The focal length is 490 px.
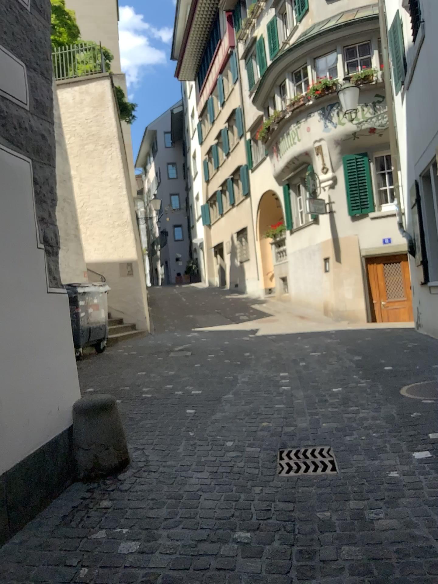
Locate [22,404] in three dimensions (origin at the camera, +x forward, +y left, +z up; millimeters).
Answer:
(2713, 1087, -626)

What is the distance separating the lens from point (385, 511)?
245cm

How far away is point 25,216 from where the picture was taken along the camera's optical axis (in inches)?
114

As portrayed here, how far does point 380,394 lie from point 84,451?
279 centimetres

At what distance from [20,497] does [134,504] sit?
0.60 metres

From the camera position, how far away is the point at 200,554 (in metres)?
2.21

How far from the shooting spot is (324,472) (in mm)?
3008

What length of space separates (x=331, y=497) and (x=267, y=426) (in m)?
1.30

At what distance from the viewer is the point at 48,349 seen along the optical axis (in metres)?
3.05

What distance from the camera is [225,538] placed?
91.6 inches

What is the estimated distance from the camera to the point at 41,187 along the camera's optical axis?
314 cm

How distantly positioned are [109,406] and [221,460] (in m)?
0.83

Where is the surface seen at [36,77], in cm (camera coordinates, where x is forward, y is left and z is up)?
(319, 119, 138)

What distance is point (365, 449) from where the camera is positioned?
333cm

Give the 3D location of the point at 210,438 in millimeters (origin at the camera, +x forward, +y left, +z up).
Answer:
(3754, 76, -1127)

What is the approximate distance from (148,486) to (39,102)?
251cm

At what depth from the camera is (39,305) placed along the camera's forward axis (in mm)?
2977
